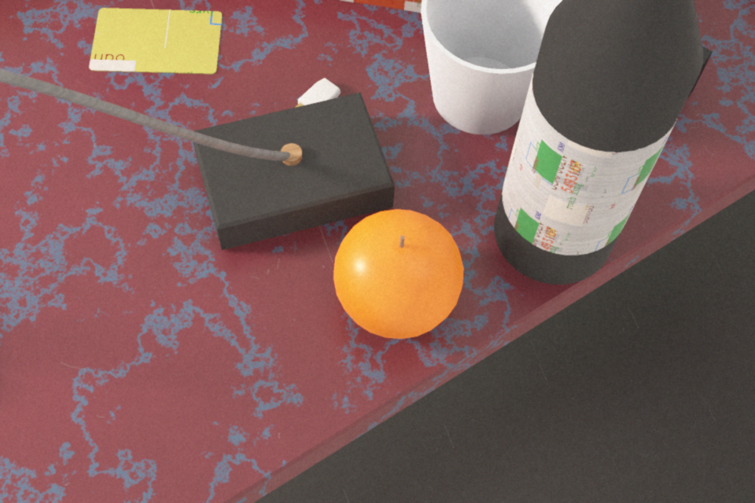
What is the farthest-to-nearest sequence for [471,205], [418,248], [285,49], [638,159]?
1. [285,49]
2. [471,205]
3. [418,248]
4. [638,159]

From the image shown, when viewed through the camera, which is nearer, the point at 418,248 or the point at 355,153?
the point at 418,248

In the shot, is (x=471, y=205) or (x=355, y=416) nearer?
(x=355, y=416)

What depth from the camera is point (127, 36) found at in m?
0.725

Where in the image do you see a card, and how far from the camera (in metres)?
[156, 41], 0.724 metres

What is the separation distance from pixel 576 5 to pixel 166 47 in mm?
339

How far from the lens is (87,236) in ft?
2.145

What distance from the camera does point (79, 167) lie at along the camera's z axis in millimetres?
676

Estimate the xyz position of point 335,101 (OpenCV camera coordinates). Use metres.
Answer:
(-0.027, -0.096, 0.670)

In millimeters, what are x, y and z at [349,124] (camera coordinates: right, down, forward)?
(-18, -80, 662)

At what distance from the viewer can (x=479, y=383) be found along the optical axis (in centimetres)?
160.6

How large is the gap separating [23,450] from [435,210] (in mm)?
285

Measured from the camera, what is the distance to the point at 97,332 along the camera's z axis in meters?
0.624

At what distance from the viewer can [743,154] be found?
69.7 cm

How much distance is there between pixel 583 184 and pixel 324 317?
18.1 centimetres

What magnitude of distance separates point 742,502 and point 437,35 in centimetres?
110.8

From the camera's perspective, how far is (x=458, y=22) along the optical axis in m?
0.692

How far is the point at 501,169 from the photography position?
2.250ft
